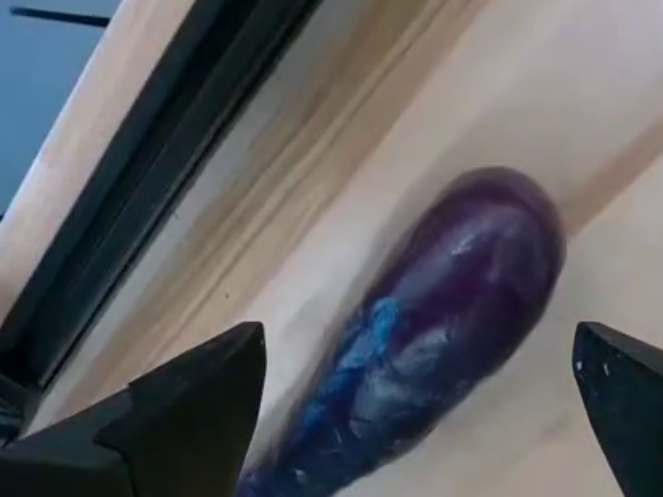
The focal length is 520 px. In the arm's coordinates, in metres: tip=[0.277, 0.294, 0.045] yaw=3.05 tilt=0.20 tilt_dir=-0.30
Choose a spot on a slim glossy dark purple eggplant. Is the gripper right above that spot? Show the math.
Slim glossy dark purple eggplant: at (414, 359)
Where the gripper would land: (434, 317)
Offset right in the image: about -0.005 m
Offset up in the image: about -0.012 m
Image right, in the arm's axes = (cos(yaw), sin(yaw)) = (cos(3.05), sin(3.05)) = (-0.996, 0.091)
Image up, in the arm's axes = (-sin(yaw), cos(yaw)) = (-0.091, -0.996)
Move = offset right * image right + offset up * image up = -0.005 * (-0.996, 0.091) + (-0.012) * (-0.091, -0.996) = (0.006, 0.011) m
Target = tip + move = (0.277, 0.294) + (0.006, 0.011) = (0.283, 0.305) m
Length of the move = sqrt(0.006^2 + 0.011^2) = 0.013 m
Lined up (within 0.02 m)? 0.013 < 0.02, so yes
